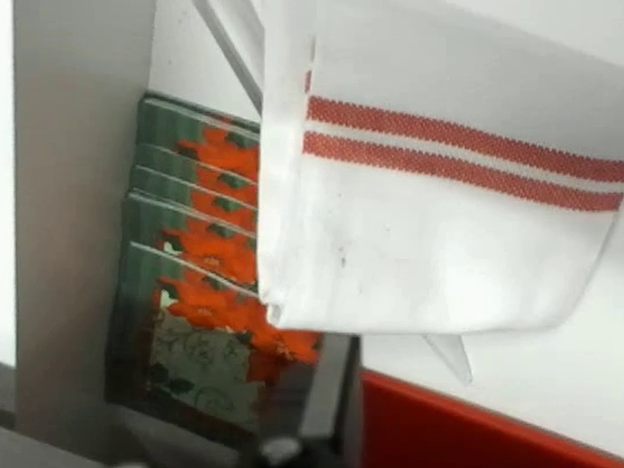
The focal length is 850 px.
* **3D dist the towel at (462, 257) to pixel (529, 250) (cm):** 3.1
